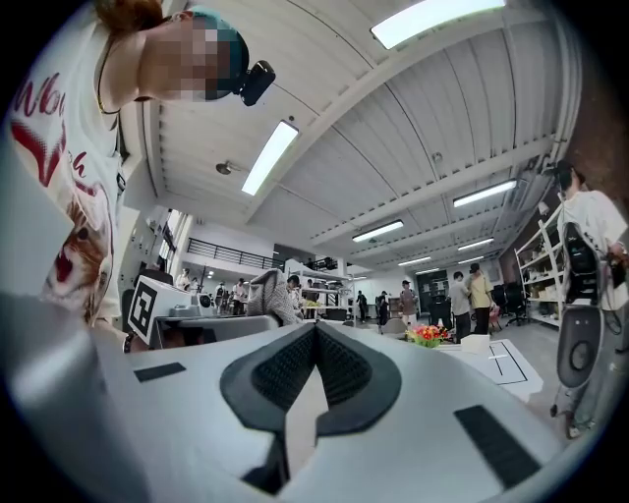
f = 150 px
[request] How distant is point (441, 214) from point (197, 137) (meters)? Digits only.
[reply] 4.87
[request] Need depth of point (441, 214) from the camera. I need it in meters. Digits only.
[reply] 2.88
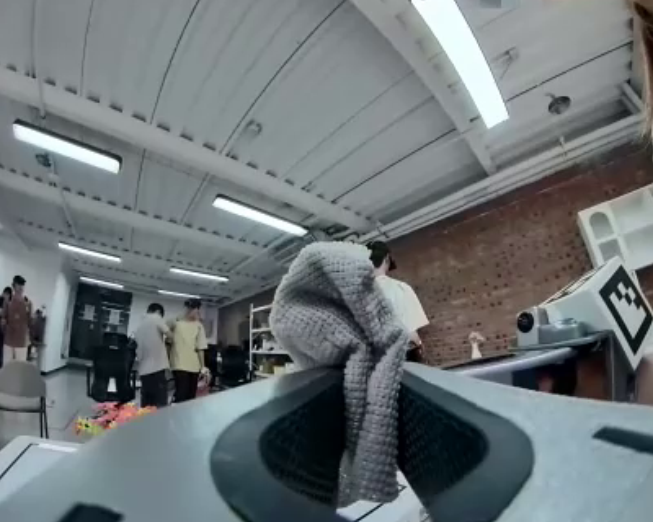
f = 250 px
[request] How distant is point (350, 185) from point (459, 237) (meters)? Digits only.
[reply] 1.54
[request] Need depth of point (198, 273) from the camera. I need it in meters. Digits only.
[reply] 4.97
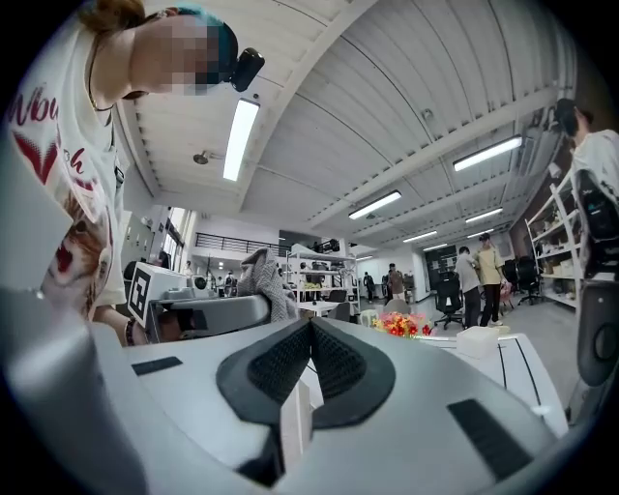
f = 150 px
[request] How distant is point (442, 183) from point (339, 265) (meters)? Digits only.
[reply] 3.31
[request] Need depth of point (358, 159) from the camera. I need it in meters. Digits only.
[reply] 2.07
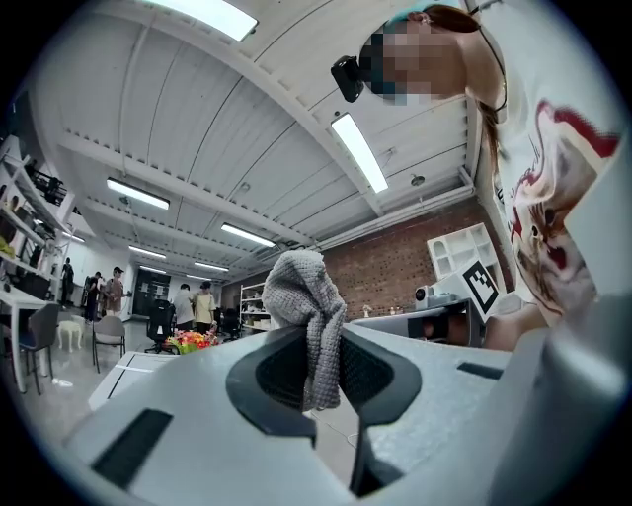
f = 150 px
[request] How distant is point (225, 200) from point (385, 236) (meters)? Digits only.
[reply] 3.23
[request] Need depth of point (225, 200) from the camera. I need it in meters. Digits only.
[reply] 2.38
